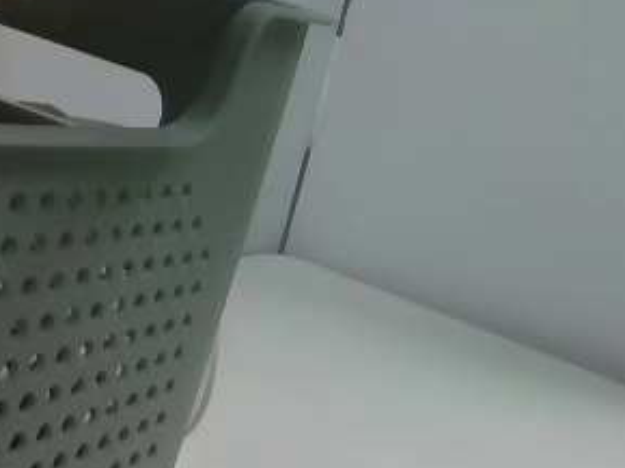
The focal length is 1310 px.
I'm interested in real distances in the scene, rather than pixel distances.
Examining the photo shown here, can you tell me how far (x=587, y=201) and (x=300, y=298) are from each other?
204mm

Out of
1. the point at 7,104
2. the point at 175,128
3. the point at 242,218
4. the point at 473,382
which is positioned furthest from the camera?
the point at 473,382

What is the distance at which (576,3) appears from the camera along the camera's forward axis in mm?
863

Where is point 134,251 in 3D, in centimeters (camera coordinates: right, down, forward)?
(-4.6, 0.4, 34.1)

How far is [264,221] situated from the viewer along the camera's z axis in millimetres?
942

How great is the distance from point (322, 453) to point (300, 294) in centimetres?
27.7

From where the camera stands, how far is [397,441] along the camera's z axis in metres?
0.642

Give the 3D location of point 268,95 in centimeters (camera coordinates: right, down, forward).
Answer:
(-1.3, -3.9, 37.2)

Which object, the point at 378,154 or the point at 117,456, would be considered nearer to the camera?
the point at 117,456

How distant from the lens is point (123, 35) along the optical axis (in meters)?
0.453

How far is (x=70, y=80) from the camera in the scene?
727 millimetres

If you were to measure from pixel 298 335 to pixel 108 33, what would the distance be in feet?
1.142

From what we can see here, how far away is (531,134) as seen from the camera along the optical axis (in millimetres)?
886

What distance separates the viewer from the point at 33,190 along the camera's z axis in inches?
11.59

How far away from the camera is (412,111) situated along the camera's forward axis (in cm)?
92.0

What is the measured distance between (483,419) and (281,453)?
159 mm

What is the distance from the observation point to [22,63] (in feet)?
2.271

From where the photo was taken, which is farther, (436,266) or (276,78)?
(436,266)

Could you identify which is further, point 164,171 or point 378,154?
point 378,154

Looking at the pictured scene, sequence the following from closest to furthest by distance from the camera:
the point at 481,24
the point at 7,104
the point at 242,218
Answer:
the point at 242,218, the point at 7,104, the point at 481,24

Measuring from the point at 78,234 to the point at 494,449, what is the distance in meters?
0.394

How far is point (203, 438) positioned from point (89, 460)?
0.226 meters

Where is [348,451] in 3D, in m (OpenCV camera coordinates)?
(0.017, 0.100, 0.609)
